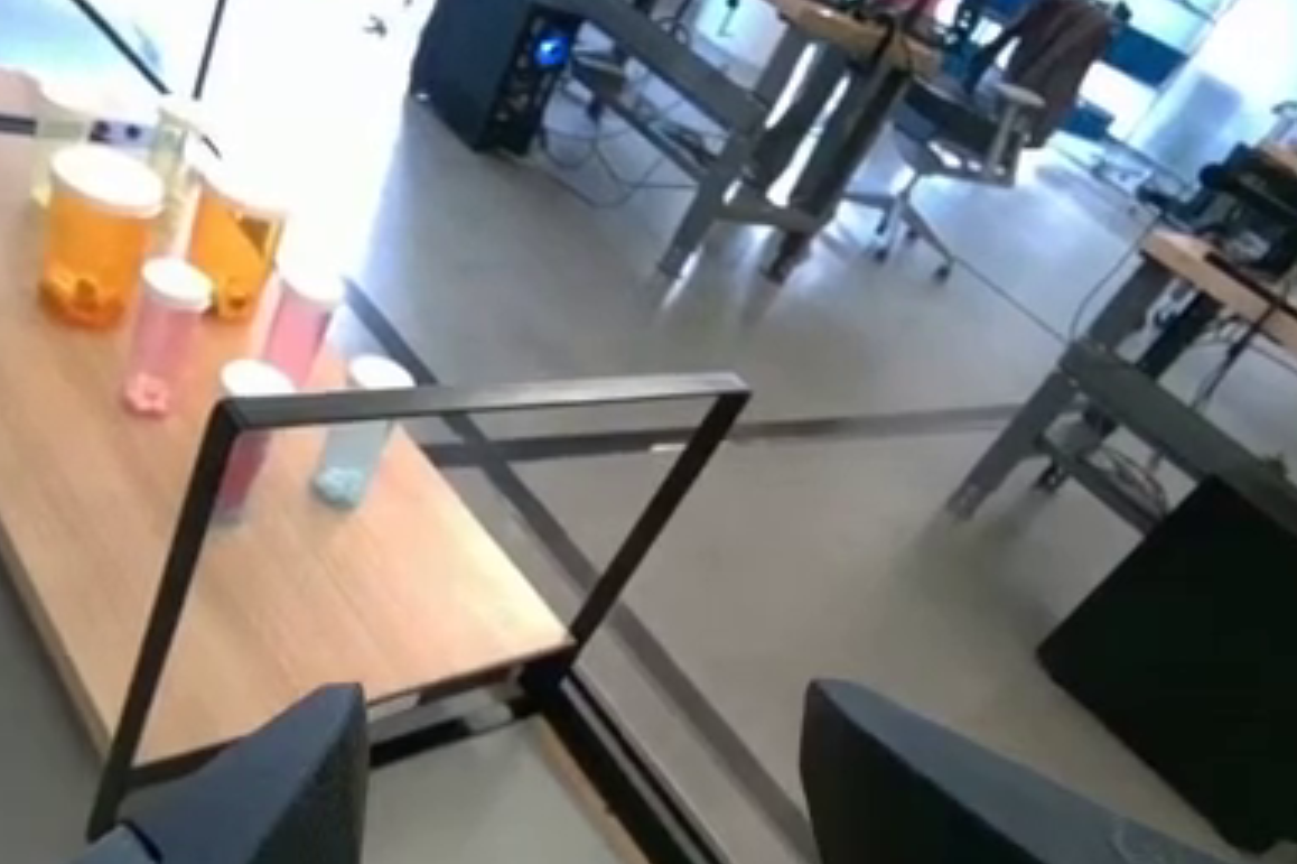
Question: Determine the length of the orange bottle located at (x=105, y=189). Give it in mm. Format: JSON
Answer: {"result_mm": 75}

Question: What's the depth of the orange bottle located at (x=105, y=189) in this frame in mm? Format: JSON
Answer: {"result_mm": 443}

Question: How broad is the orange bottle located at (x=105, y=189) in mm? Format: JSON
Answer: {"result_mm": 42}

